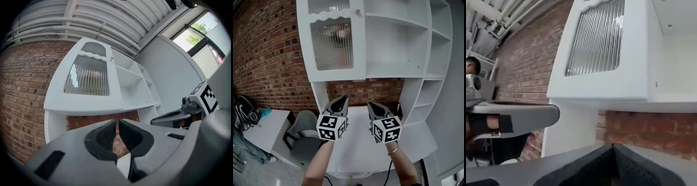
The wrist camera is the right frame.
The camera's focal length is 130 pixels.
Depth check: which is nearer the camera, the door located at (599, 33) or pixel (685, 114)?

the door located at (599, 33)

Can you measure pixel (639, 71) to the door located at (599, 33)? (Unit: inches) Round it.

7 in

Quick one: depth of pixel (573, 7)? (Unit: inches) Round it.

18 in

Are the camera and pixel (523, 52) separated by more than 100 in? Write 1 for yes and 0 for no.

0

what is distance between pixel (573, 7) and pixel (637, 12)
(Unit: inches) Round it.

12 in

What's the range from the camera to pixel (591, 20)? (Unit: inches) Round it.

14 in

